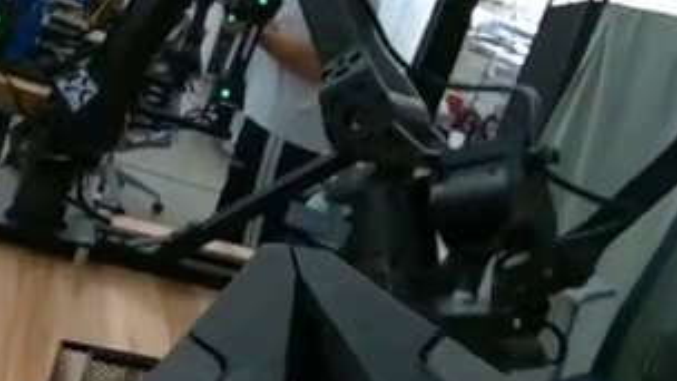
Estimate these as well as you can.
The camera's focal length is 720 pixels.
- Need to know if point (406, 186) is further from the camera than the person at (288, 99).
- no
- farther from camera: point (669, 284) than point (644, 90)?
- no
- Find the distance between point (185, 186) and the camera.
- roughly 12.4 ft
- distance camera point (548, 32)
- roughly 11.5 ft
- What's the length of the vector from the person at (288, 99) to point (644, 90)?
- roughly 5.7 ft
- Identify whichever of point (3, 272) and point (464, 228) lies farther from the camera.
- point (3, 272)
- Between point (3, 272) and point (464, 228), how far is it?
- roughly 1.3 ft
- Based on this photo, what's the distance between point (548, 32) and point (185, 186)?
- roughly 6.4 ft
